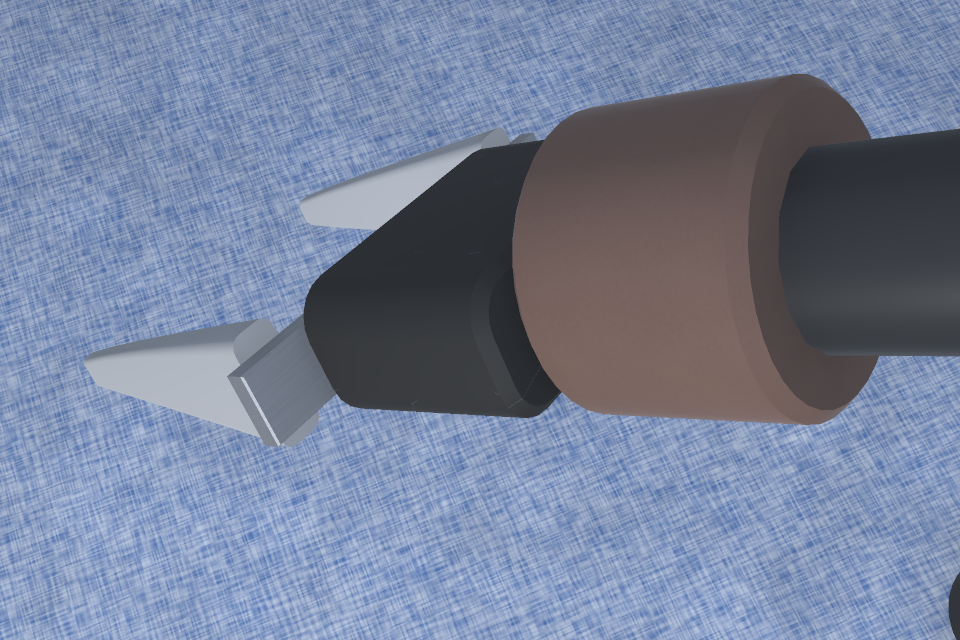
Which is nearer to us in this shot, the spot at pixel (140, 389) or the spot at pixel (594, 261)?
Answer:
spot at pixel (594, 261)
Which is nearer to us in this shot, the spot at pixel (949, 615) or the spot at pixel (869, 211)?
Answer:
spot at pixel (869, 211)
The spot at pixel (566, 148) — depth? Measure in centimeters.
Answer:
24.2
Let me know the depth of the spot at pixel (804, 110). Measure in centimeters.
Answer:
22.6
